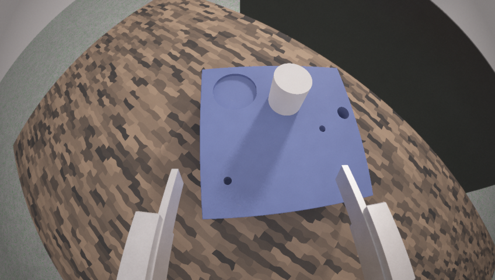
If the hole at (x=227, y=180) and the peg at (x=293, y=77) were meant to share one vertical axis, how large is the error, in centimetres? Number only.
10

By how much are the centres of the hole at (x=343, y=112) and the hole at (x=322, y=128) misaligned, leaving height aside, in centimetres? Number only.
4

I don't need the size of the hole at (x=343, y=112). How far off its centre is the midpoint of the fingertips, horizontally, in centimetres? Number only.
13

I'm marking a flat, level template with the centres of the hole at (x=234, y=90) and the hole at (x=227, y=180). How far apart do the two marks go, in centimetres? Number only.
10

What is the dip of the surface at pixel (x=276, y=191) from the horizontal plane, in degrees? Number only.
0

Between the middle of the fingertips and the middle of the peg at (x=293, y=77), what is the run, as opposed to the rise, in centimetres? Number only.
10

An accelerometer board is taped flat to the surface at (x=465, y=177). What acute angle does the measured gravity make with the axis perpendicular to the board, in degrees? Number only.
90

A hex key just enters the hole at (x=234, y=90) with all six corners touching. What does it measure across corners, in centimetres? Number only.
5

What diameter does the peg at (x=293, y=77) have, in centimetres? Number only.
4

